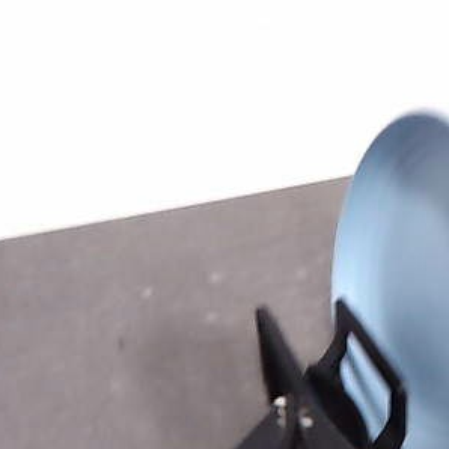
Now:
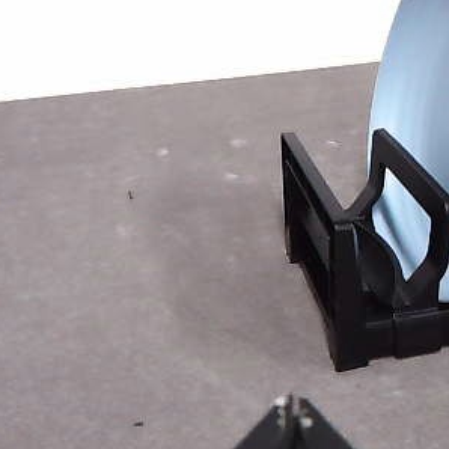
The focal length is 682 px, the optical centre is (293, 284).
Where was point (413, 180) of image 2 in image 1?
[373, 349]
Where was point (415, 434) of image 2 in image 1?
out of view
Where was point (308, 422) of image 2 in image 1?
on the gripper
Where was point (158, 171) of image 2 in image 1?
[145, 314]
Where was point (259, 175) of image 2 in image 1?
[237, 314]
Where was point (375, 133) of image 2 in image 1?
[338, 299]
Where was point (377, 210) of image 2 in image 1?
[345, 361]
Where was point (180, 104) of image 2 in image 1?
[160, 236]
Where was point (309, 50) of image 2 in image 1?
[276, 172]
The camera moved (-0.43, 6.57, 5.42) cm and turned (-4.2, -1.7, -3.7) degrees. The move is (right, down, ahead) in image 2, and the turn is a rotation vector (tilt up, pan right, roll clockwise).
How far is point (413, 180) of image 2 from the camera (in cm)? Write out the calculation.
Match in image 1: (373, 349)
Lens distortion: small
With the camera's turn undone = (373, 349) rotated by (4.2, 1.7, 3.7) degrees = (390, 305)
Shift in y = 305 − 180 = 125 px
Pixels from centre = 305 − 284 = 21 px
Depth = (focal length × move down − pixels from centre × move ahead) ÷ shift = (682 × 6.57 − 21 × 5.42) ÷ 125 = (4480.74 − 113.82) ÷ 125 = 4366.92 ÷ 125 = 34.9 cm
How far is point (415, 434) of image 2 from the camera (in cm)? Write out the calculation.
Match in image 1: out of view, so can't triangulate
Estimated depth ≈ 29.2 cm
